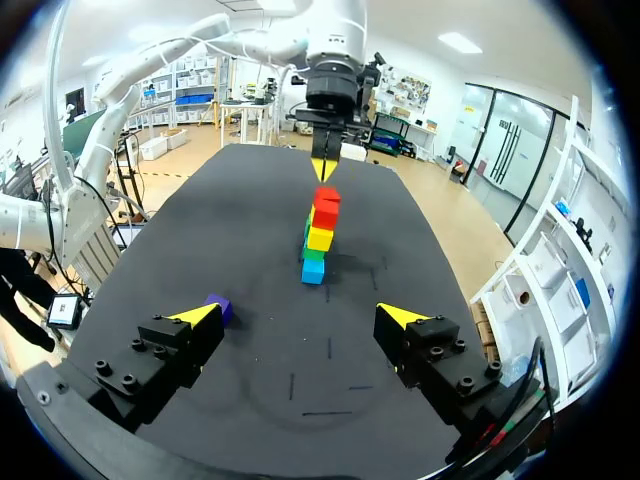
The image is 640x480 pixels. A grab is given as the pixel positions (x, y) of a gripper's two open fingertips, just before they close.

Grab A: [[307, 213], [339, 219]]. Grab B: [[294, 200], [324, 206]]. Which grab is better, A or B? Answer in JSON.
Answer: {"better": "A", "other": "finger_hits_object"}

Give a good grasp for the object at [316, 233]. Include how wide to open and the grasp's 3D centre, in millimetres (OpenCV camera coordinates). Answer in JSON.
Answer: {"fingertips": [[304, 214], [342, 221]], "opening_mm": 56, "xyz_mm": [25, -21, 308]}

